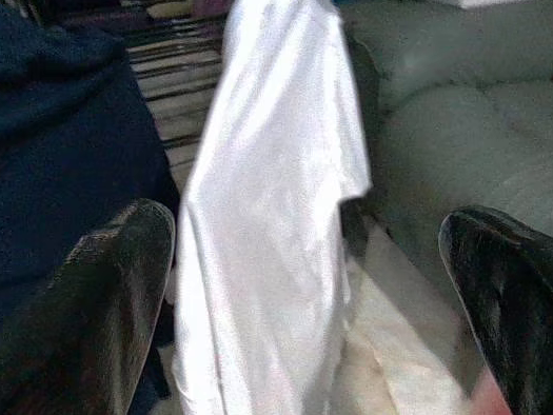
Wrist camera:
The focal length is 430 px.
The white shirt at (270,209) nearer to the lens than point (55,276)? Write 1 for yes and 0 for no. 0
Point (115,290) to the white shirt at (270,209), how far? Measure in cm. roughly 35.9 centimetres
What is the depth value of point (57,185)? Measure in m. roughly 0.345 metres
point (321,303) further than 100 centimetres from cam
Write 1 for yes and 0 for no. 0
